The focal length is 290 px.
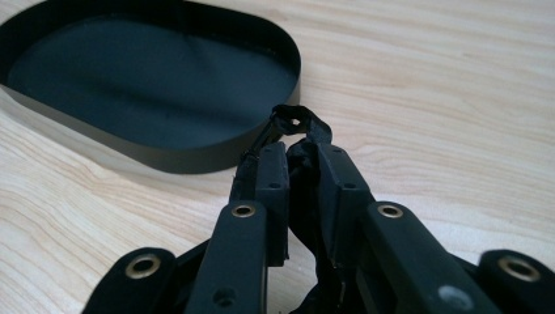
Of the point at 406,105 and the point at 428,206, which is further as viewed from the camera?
the point at 406,105

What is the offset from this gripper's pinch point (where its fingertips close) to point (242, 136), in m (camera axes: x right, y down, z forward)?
(-0.029, -0.019, 0.059)

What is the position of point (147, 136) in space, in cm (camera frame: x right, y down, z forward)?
(-9.7, -1.5, 21.3)

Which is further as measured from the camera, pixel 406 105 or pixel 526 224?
pixel 406 105

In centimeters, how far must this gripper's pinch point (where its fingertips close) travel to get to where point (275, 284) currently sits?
7.2

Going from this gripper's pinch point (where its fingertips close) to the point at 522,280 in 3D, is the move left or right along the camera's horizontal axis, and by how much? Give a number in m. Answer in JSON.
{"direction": "right", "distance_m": 0.036}

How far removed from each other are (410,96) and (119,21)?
0.31m

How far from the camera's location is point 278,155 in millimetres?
98

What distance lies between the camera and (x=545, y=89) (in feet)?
0.72

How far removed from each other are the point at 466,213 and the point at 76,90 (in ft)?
1.03

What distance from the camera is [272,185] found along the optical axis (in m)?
0.08

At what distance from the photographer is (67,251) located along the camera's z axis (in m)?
0.17

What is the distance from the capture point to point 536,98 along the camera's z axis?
0.21m

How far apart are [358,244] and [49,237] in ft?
0.62

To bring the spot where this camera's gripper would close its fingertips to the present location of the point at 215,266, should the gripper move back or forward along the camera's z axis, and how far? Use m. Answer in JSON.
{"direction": "back", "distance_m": 0.059}

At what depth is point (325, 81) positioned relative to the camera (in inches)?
9.44

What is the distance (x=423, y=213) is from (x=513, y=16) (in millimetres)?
255

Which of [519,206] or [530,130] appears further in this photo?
[530,130]

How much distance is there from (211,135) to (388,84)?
148mm

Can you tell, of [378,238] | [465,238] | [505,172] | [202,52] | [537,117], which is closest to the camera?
[378,238]

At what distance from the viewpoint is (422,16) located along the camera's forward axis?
0.29m

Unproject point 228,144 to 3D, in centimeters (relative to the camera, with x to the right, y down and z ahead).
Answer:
(-2.9, -0.7, 17.1)

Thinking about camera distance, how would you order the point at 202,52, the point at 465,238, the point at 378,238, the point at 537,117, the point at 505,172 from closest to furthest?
1. the point at 378,238
2. the point at 465,238
3. the point at 505,172
4. the point at 537,117
5. the point at 202,52

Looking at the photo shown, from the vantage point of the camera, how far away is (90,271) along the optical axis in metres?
0.16

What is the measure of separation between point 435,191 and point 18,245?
255mm

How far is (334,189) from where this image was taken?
0.08 metres

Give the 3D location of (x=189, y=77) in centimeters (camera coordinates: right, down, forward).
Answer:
(-7.7, -6.9, 24.9)
